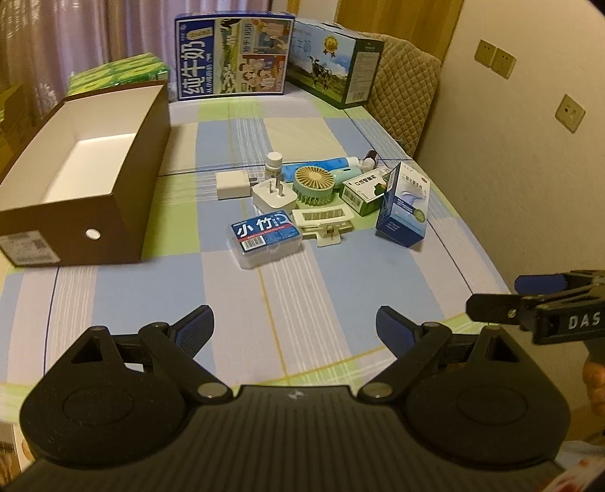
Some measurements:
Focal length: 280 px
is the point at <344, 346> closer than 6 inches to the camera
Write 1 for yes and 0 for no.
0
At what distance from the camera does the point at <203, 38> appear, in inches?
About 19.6 inches.
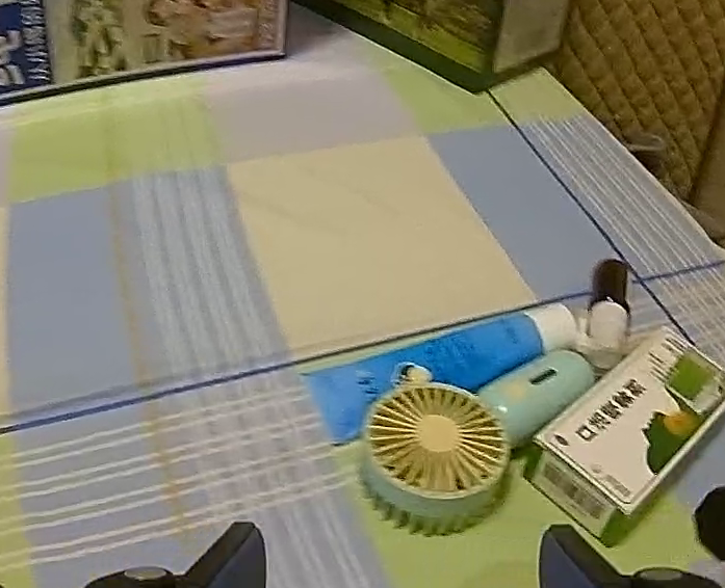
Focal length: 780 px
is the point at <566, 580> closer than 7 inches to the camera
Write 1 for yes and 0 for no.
1
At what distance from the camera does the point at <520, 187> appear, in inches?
About 20.4 inches.
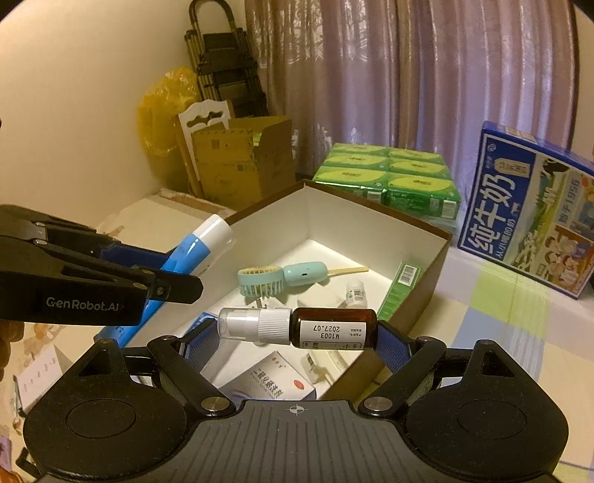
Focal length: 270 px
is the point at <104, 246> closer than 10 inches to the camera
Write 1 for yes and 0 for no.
1
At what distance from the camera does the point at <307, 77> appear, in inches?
About 55.1 inches.
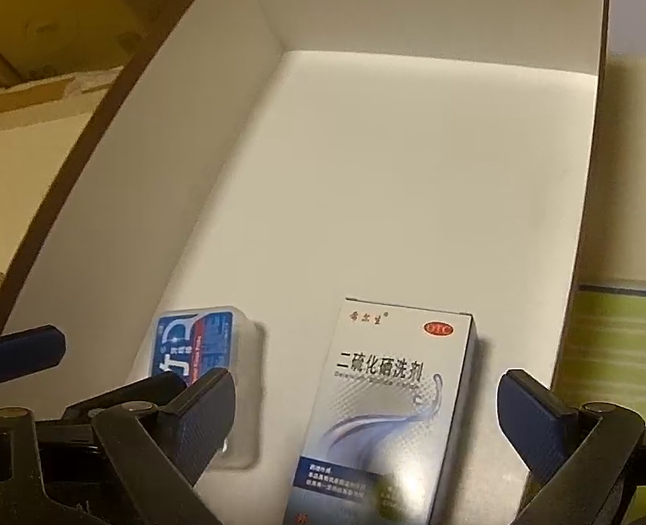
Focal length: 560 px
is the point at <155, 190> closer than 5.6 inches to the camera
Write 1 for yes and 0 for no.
0
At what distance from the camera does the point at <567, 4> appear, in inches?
About 11.4 inches.
